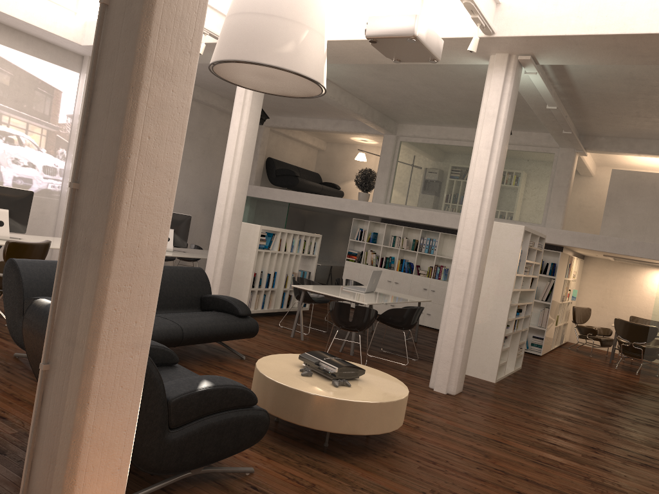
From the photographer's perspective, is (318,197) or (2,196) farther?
(318,197)

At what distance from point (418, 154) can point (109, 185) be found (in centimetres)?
1372

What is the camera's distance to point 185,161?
53.6 feet

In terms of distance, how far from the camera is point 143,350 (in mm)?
3095

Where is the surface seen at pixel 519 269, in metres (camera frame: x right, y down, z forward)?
(3.37, 0.40, 10.16)

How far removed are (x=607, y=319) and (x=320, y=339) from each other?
10.2 m

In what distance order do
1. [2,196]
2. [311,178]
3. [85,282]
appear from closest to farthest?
[85,282]
[2,196]
[311,178]

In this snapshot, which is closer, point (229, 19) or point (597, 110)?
point (229, 19)

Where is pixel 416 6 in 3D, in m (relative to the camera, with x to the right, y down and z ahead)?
(1.25, -3.46, 8.20)

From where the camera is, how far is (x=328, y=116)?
1672 centimetres

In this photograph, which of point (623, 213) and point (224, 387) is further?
point (623, 213)

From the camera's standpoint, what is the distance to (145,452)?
376 centimetres

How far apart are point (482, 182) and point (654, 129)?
6144 mm

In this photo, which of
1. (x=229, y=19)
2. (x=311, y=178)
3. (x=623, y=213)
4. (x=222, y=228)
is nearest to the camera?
(x=229, y=19)

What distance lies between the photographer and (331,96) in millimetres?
12901

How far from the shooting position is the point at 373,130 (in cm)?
1643

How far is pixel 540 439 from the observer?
22.8ft

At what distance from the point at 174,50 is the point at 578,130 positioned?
12274 millimetres

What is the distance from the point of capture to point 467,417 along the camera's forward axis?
7.36 m

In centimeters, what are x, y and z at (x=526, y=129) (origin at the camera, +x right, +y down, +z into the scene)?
(484, -288, 1401)

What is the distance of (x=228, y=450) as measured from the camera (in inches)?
169

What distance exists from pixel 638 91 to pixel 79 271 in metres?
9.94

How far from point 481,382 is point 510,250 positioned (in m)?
2.27
